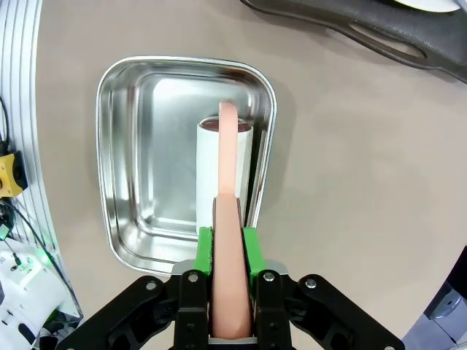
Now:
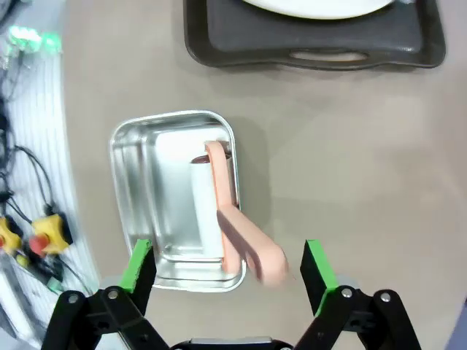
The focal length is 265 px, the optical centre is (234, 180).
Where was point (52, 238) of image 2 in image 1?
[5, 181]
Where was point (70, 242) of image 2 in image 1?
[24, 186]
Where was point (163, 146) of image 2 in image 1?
[162, 94]
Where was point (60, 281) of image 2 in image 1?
[11, 228]
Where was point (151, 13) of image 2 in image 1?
out of view
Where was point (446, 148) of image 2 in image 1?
[458, 165]
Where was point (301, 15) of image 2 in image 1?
out of view
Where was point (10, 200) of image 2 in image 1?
out of view
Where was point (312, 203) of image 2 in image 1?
[325, 192]
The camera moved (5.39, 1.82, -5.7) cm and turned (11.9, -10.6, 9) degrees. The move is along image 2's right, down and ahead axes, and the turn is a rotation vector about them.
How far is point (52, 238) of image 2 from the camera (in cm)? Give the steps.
Match in image 1: (5, 181)
Lens distortion: too large to triangulate
Depth ~ 47.5 cm
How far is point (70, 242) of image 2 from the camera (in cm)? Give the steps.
Match in image 1: (24, 186)
Lens distortion: too large to triangulate
Depth ~ 51.5 cm
